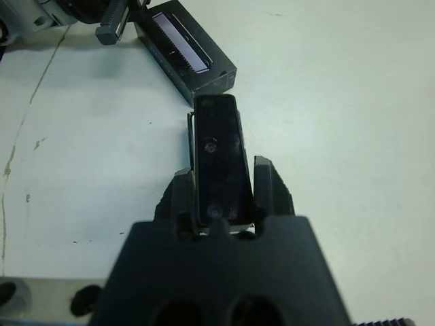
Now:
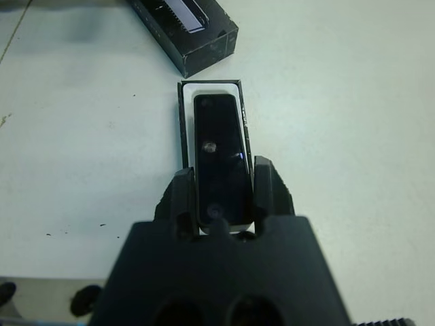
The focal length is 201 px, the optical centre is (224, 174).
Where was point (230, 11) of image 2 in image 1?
[229, 54]
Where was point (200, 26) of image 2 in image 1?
[205, 67]
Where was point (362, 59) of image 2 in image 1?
[346, 89]
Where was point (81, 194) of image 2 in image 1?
[103, 207]
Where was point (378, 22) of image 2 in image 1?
[360, 56]
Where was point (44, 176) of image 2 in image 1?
[71, 191]
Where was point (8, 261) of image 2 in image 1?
[35, 266]
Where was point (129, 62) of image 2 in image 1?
[146, 95]
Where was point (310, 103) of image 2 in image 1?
[300, 128]
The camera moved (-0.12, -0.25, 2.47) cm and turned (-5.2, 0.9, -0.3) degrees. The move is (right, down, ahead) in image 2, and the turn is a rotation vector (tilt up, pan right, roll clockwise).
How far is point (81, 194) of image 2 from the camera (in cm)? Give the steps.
Same point in image 1: (103, 207)
Lens distortion: small
Corrected for the turn = (103, 207) rotated by (5.2, -0.9, 0.3) degrees = (100, 188)
Parallax in x = 100 − 81 = 19 px
Pixels from centre = 100 − 224 = -124 px
Depth = (focal length × move right − pixels from centre × move ahead) ÷ parallax = (201 × (-0.12) − (-124) × 2.47) ÷ 19 = (-24.12 − (-306.28)) ÷ 19 = 282.16 ÷ 19 = 14.9 cm
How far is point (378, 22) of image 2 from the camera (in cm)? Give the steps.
Same point in image 1: (360, 56)
Lens distortion: too large to triangulate
Depth by eye ≈ 21.5 cm
